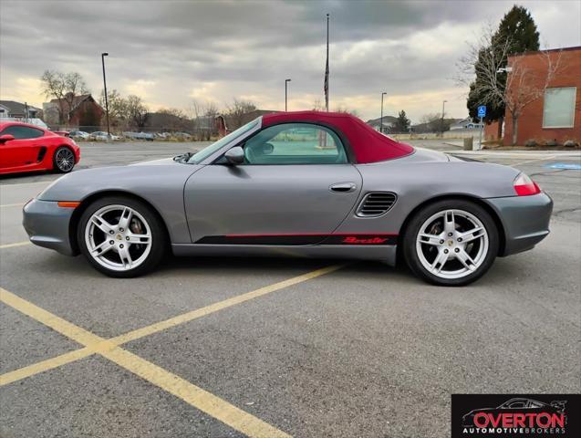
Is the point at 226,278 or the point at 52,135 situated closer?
the point at 226,278

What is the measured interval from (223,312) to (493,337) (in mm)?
1693

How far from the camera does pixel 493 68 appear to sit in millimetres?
28219

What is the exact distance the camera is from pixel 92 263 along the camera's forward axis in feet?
12.3

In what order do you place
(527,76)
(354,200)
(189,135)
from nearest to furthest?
(354,200) < (527,76) < (189,135)

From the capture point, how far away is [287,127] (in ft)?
12.1

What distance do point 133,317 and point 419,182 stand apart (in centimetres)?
223

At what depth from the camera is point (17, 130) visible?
10.5 m

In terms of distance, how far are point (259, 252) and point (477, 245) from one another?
1690 millimetres

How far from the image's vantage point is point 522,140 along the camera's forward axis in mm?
28281

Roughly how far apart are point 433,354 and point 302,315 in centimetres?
88

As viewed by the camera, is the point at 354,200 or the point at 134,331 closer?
the point at 134,331

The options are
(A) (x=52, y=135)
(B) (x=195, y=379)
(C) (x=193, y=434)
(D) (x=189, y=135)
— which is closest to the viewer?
(C) (x=193, y=434)

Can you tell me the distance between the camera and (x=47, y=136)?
1123 cm

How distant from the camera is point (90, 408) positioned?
206 cm

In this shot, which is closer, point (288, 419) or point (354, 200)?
point (288, 419)

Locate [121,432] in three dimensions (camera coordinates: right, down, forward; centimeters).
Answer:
(-69, 88, 191)

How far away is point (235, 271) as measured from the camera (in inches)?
156

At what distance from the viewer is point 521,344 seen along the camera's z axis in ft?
8.71

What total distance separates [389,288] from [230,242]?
1283 mm

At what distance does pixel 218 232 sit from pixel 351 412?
195 cm

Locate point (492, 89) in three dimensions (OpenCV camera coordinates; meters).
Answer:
(12.42, -7.95, 28.66)

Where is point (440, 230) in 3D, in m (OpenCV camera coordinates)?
(1.16, 0.09, 3.58)
